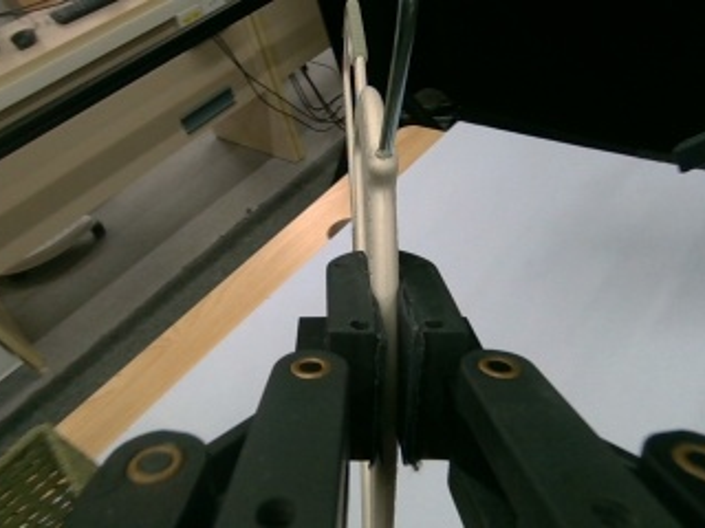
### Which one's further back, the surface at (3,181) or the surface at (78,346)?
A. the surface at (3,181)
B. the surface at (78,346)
B

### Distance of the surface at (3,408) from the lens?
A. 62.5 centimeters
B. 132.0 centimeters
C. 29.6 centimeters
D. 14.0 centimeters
B

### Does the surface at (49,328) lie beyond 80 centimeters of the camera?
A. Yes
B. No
A

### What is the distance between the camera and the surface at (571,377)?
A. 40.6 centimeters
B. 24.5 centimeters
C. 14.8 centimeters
A

